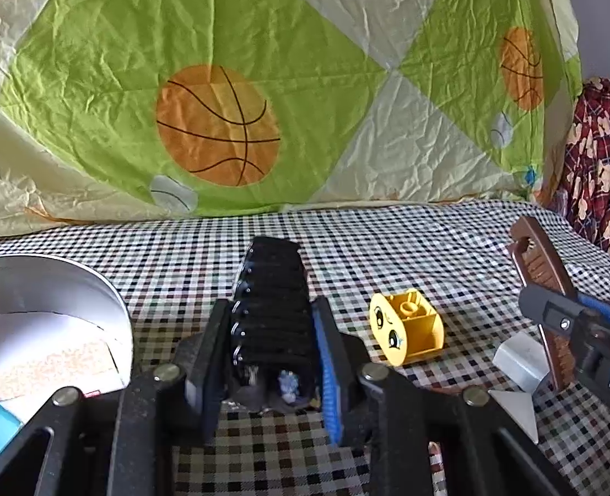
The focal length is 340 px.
Measured from the camera, the basketball-print sheet @ x=214, y=39 is 33.0 cm away.
Measured from the camera, the spot at x=374, y=206 is 51.5 cm away.
Measured from the camera, the yellow face block @ x=407, y=329 is 21.6 cm away.
Measured from the camera, the round metal tin @ x=4, y=270 is 20.1 cm away.
Measured from the camera, the white block @ x=523, y=361 is 19.9 cm away.
Measured from the camera, the spot at x=111, y=158 is 36.7 cm away.
distance from the yellow face block @ x=407, y=329 to the round metal tin @ x=4, y=270 is roughly 32.2 cm
From where the picture was taken, the spot at x=74, y=314 is about 23.0 cm away.
